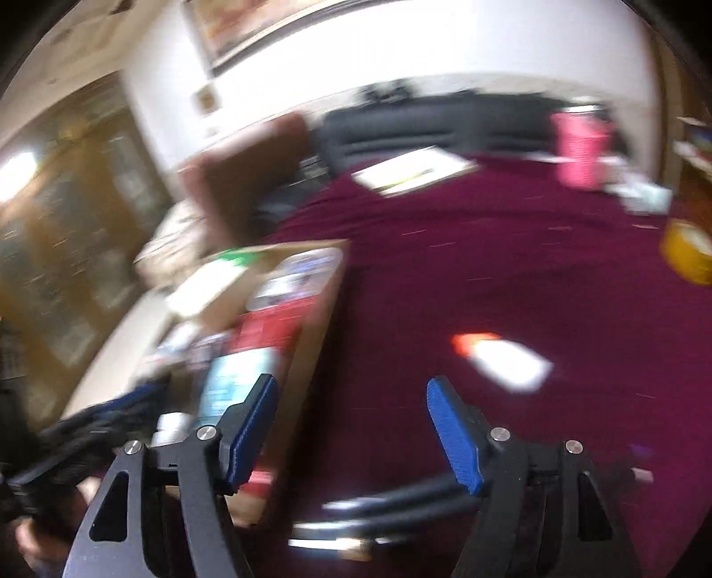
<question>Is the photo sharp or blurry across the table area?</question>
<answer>Blurry</answer>
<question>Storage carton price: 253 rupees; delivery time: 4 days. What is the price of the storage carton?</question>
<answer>253 rupees</answer>
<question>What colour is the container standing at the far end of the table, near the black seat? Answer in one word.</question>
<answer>Pink</answer>
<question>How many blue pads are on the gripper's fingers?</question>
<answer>Two blue pads</answer>
<question>does the camera sit more than 500 centimetres from the spot at pixel x=146, y=160
Reply YES or NO.</question>
<answer>NO</answer>
<question>In terms of distance to the camera, which is greater: the spot at pixel x=168, y=230 or the spot at pixel x=516, y=417?</question>
<answer>the spot at pixel x=168, y=230</answer>
<question>Give the depth of the orange cap at pixel x=469, y=344 relative to the camera. (Unit: centimeters) Round it. Spell it out.</question>
<answer>twenty-two centimetres</answer>
<question>Find the depth of the box at pixel x=321, y=320. (Unit: centimeters) Round it. Spell it out.</question>
<answer>twenty-four centimetres</answer>
